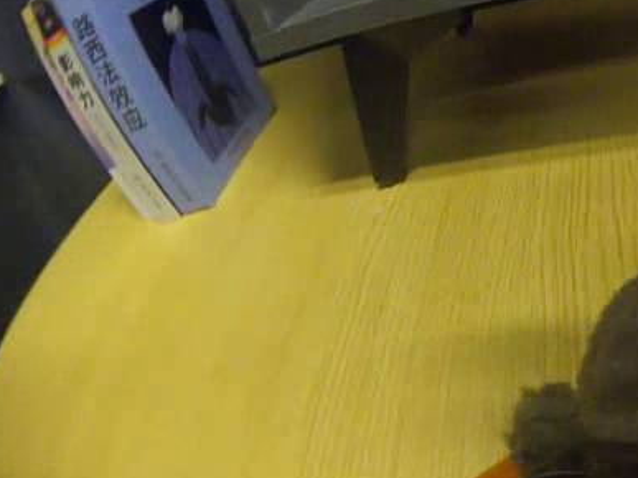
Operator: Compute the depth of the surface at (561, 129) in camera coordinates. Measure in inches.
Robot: 11.2 inches
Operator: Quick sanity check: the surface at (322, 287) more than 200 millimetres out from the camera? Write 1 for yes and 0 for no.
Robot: 1
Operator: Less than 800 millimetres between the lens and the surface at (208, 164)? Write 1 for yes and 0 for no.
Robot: 1
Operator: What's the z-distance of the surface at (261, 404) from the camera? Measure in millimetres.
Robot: 265 millimetres
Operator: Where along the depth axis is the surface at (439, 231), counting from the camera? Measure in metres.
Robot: 0.278 metres
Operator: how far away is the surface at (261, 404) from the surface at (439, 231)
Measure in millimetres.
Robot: 139 millimetres
